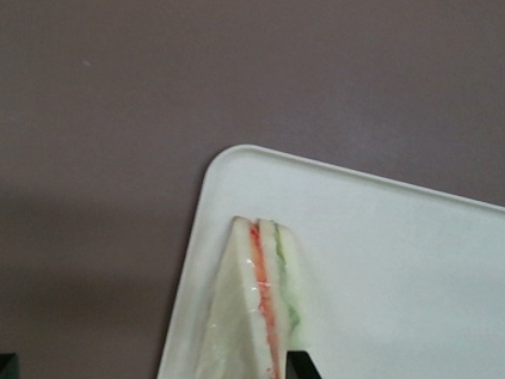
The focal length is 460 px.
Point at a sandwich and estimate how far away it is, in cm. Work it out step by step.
Location: (257, 324)
Opposite edges: (208, 318), (301, 332)
Apparent span = sqrt((301 - 208)^2 + (332 - 318)^2) = 94 px
True span ≈ 7.5 cm
Distance from the camera = focal length * true span / apparent span = 460 * 7.5 / 94 = 36.7 cm
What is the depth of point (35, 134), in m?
0.360
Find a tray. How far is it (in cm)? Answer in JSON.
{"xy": [430, 288], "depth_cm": 38.4}
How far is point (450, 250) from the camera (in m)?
0.386
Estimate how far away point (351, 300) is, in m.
0.378
